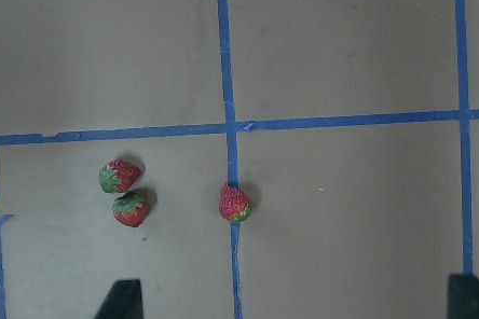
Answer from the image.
Report the distance the small red strawberry near <119, 176> lies ahead of the fingertips along the gripper's heading.
(A) 0.066 metres
(B) 0.144 metres
(C) 0.314 metres
-> (C)
lateral offset of the small red strawberry near <119, 176> from the gripper fingers?
(A) left by 0.144 metres
(B) right by 0.144 metres
-> (A)
